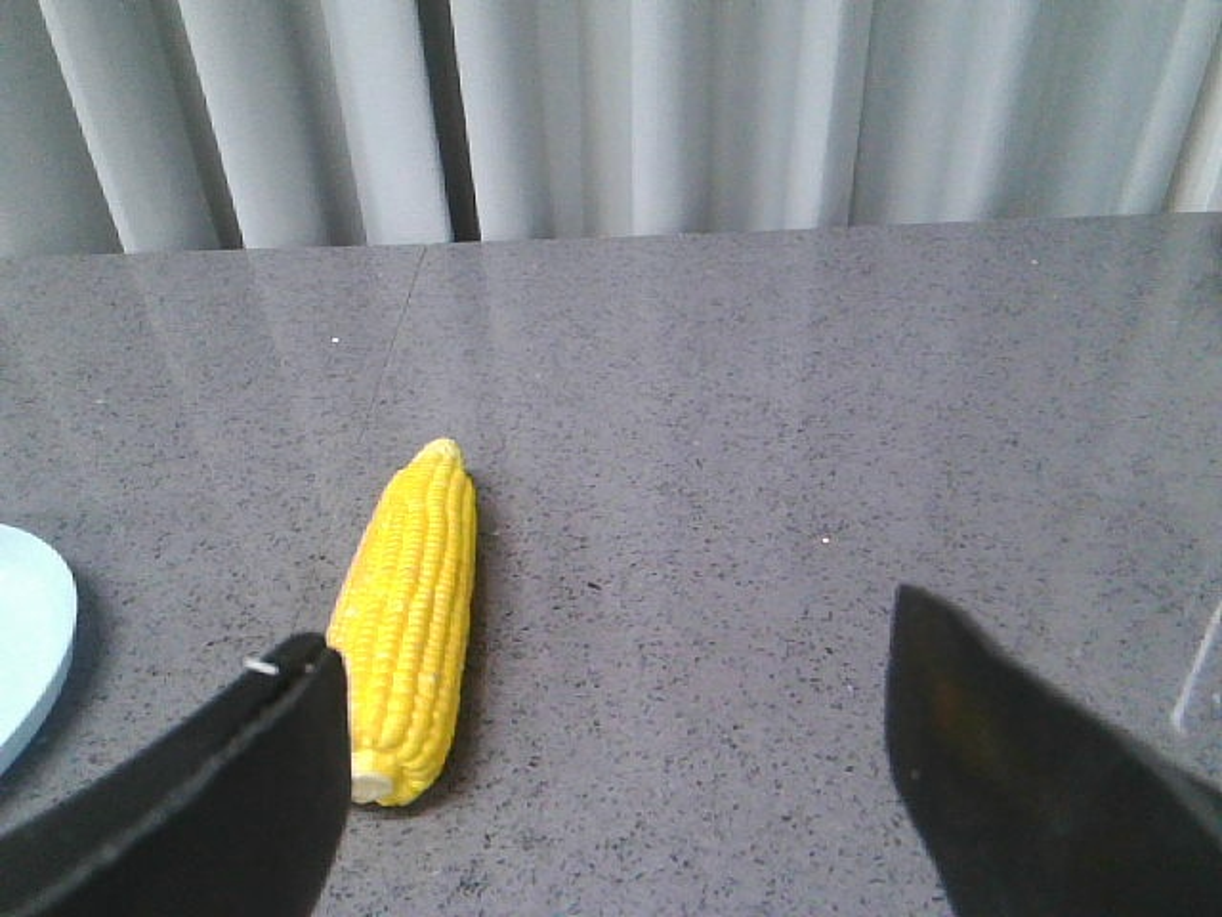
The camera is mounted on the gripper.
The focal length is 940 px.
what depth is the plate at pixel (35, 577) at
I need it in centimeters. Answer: 39.6
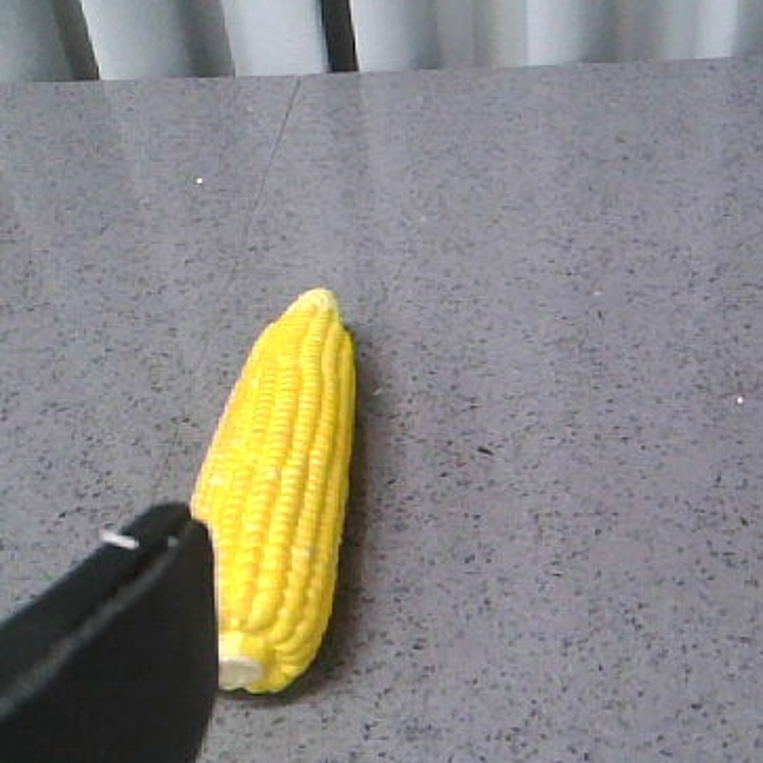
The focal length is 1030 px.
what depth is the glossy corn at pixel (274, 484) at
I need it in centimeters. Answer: 32.9
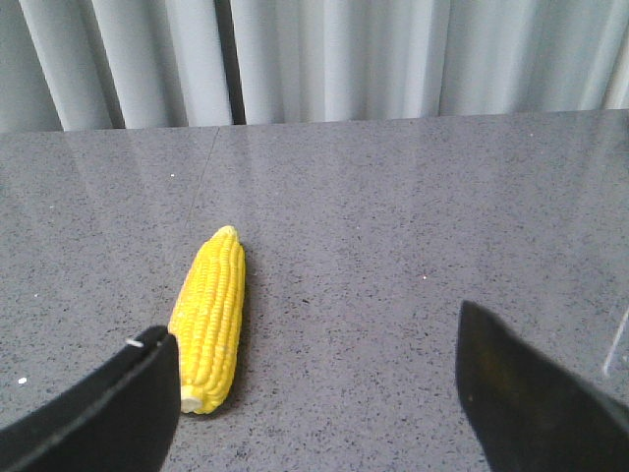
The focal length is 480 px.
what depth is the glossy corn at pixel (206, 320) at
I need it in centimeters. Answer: 32.8
